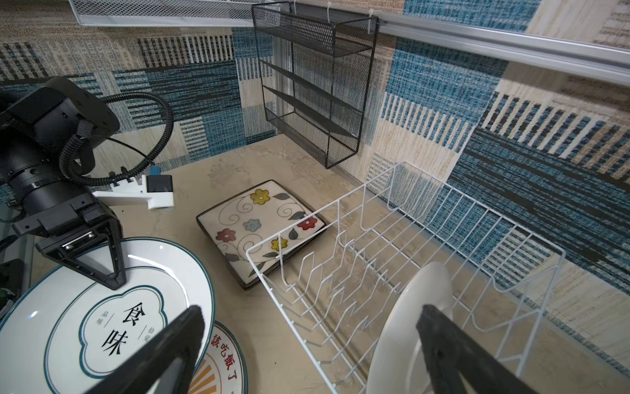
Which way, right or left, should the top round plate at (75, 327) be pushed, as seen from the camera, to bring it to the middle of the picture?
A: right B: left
A

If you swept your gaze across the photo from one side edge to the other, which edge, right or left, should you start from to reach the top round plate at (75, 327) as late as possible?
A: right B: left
A

